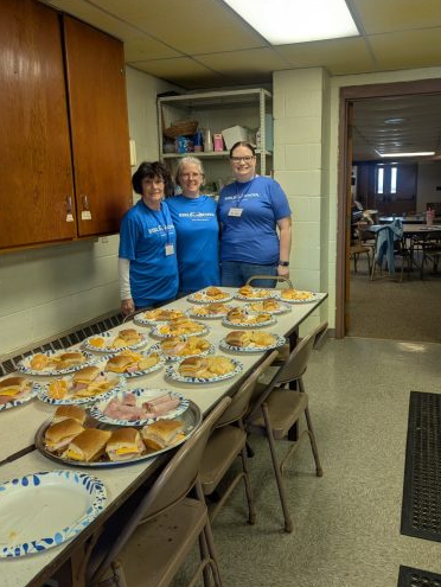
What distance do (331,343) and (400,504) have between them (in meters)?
2.47

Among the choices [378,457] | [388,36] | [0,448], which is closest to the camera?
[0,448]

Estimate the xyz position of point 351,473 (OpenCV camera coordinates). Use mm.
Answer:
(677, 928, 2524)

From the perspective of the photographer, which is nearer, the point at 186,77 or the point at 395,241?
the point at 186,77

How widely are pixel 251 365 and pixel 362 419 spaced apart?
61.4 inches

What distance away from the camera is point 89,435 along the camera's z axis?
4.26ft

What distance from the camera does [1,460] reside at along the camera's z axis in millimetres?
1272

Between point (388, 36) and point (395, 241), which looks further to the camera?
point (395, 241)

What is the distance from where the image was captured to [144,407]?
1482 millimetres

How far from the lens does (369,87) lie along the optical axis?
4.23 metres

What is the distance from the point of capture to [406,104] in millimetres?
5934

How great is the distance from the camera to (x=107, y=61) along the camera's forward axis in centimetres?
299

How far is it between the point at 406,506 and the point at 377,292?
5039 millimetres

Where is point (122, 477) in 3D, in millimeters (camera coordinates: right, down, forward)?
(-233, 438, 1186)

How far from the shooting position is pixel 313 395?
11.5ft

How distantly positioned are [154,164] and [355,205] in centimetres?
1026

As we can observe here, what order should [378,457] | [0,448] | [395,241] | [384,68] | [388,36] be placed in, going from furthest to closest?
[395,241], [384,68], [388,36], [378,457], [0,448]

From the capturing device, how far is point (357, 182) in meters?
17.1

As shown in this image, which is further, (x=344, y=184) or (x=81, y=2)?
(x=344, y=184)

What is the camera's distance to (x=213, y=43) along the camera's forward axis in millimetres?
3290

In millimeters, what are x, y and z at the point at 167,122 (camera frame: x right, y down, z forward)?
(-474, -1541, 4358)

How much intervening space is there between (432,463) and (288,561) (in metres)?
1.07

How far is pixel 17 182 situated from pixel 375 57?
2865 millimetres
